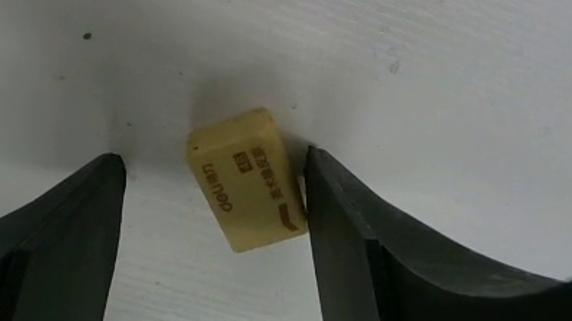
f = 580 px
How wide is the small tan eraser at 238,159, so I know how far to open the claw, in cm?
2.2 cm
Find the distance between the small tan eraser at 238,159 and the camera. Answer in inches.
5.4 in
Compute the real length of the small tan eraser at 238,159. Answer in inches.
1.4 in
